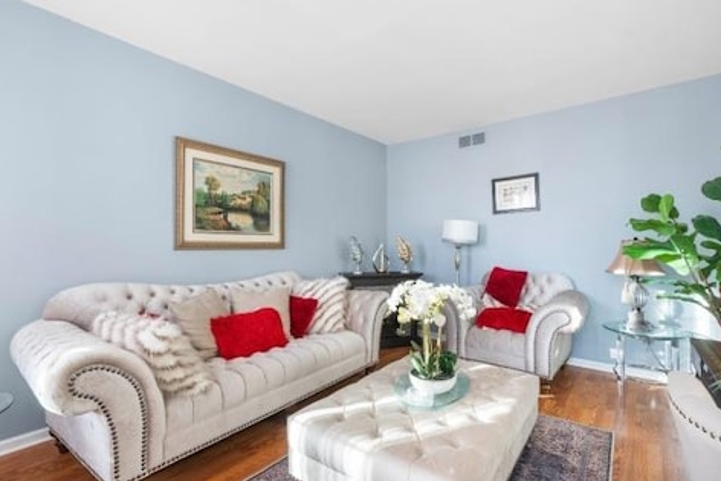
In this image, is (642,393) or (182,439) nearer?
(182,439)

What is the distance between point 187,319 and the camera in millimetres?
2227

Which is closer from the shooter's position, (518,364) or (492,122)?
(518,364)

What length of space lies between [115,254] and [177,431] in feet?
4.39

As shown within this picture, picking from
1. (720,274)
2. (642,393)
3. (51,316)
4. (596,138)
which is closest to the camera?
(720,274)

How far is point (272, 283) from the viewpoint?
3098 millimetres

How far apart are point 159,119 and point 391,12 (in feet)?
5.81

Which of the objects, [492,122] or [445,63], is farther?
[492,122]

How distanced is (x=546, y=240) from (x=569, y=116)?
1.21 m

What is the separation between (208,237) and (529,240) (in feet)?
9.87

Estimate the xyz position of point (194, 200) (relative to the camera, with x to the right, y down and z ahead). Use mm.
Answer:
(-1255, -295, 2836)

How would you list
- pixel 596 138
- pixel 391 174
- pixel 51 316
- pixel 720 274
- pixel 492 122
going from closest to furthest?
1. pixel 720 274
2. pixel 51 316
3. pixel 596 138
4. pixel 492 122
5. pixel 391 174

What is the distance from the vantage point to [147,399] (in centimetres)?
157

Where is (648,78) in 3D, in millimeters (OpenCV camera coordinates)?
(2344, -1305, 2707)

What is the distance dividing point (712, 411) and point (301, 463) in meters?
1.42

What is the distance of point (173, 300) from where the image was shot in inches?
93.0

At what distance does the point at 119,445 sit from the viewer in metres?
1.49

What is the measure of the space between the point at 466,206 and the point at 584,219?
1200mm

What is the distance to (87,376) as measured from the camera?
4.59 feet

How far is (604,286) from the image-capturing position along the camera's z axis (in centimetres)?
304

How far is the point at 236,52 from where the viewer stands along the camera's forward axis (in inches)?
103

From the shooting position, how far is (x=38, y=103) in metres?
2.20

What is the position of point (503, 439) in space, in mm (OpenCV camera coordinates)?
(579, 800, 1336)
